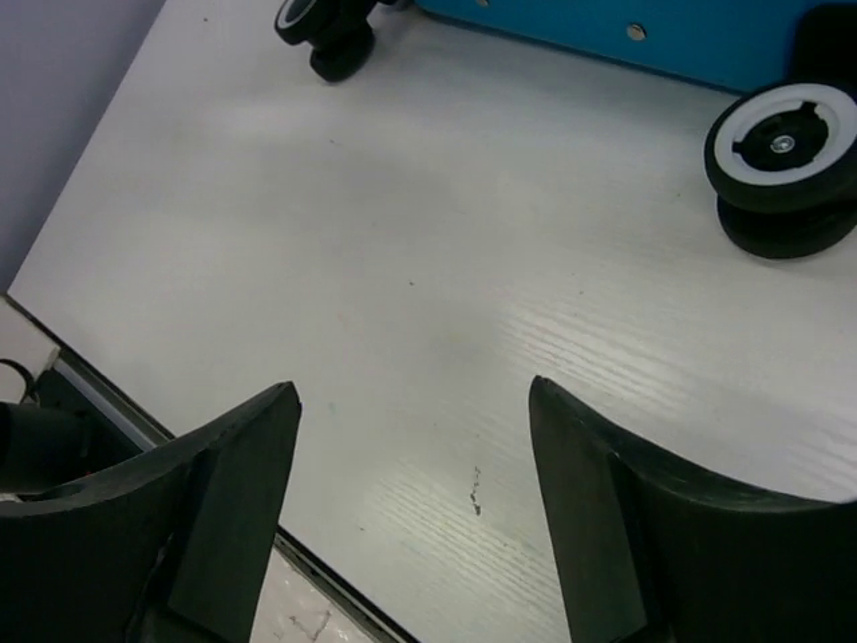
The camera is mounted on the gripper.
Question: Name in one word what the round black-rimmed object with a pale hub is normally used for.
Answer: Rolling

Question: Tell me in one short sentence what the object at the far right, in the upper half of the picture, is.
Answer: It is a black caster wheel with a white hub.

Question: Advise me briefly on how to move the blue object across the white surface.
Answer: Push it gently, away from the edge.

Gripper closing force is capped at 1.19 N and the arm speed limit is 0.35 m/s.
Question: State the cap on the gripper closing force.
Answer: 1.19 N

Question: How far does the camera sit from the white-hubbed wheel at (784, 139), in cm? Leave out the unit.
Answer: 19.9

